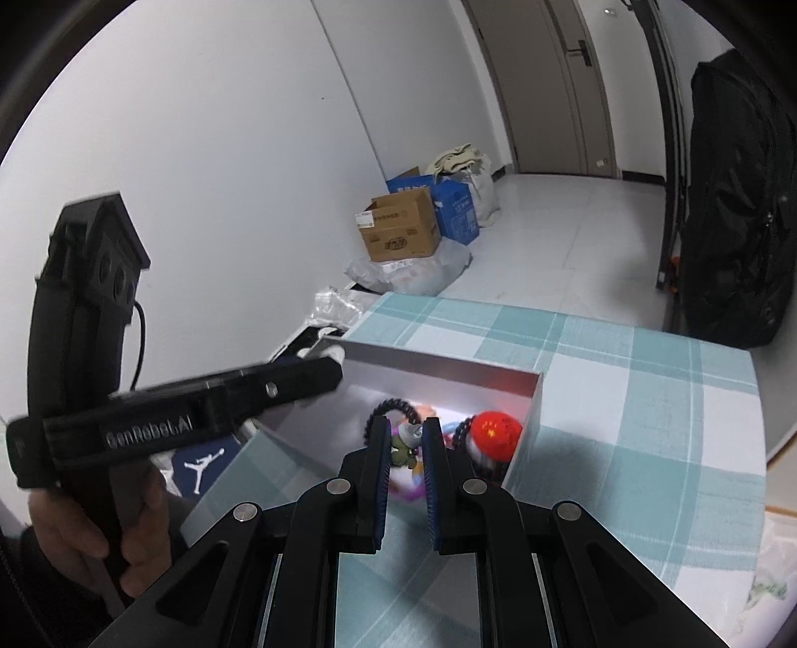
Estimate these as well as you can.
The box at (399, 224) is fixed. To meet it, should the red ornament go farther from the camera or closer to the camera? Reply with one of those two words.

farther

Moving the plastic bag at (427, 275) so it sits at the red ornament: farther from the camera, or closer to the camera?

closer

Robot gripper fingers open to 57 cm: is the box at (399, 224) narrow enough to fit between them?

yes

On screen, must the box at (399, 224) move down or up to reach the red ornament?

down

